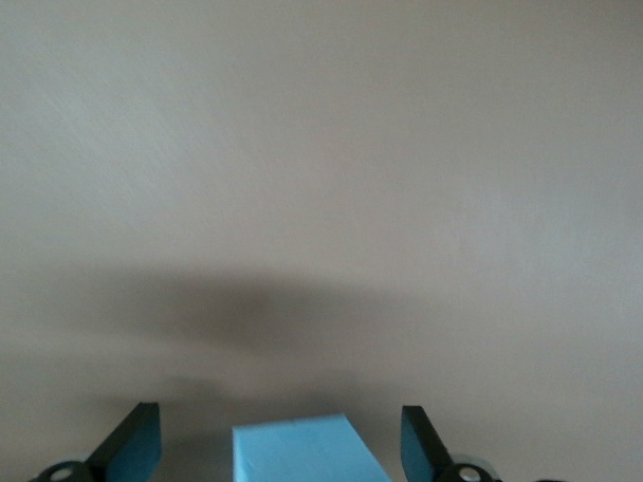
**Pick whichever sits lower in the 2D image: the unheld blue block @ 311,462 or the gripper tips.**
the unheld blue block @ 311,462

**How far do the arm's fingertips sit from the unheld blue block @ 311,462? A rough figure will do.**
2 centimetres

